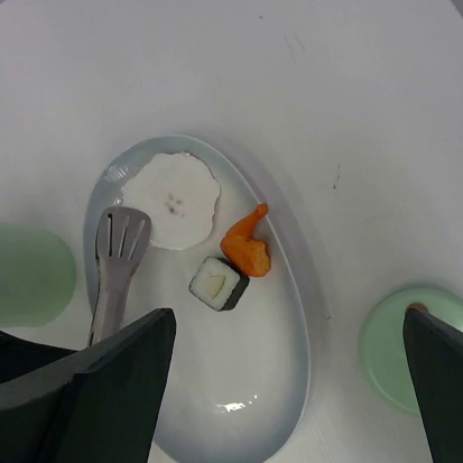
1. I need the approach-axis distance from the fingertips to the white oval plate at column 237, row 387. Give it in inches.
The white oval plate at column 237, row 387 is 3.6 in ahead.
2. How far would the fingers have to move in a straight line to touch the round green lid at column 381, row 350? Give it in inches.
My estimate: 9.3 in.
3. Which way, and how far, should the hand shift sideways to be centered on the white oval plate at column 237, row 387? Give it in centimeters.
Approximately 4.9 cm left.
